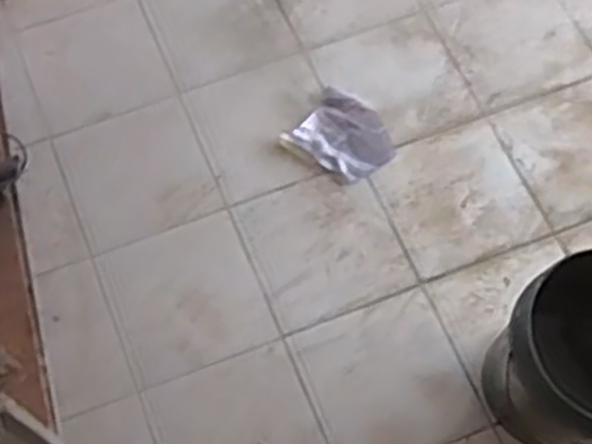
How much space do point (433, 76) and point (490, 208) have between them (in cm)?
32.4

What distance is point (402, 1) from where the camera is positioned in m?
1.916

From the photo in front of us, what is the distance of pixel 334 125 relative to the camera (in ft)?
5.847

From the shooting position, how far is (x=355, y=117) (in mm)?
1795

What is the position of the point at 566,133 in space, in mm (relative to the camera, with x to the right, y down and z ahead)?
(566, -185, 1801)

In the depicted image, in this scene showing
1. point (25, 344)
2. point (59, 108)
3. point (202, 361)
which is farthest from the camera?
point (59, 108)

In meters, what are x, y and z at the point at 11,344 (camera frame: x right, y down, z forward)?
(-0.506, 0.218, 1.380)

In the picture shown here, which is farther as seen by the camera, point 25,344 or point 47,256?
point 47,256

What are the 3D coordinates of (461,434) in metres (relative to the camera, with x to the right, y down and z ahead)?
(0.300, 0.395, 1.522)

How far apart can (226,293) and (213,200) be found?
21.0 centimetres

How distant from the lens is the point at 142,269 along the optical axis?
5.336 feet

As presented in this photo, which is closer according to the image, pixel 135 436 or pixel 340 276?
pixel 135 436

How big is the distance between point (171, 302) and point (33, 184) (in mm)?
388

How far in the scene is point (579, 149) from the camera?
1.783m

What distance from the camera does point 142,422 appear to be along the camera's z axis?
149.7cm

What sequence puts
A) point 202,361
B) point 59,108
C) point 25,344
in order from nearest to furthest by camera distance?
point 25,344, point 202,361, point 59,108

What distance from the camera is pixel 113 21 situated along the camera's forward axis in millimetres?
1864

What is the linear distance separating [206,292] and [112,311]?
193mm

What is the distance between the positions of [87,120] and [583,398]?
3.733ft

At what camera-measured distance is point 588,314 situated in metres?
1.360

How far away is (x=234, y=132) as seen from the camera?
176.9cm

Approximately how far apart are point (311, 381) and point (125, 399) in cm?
35.7
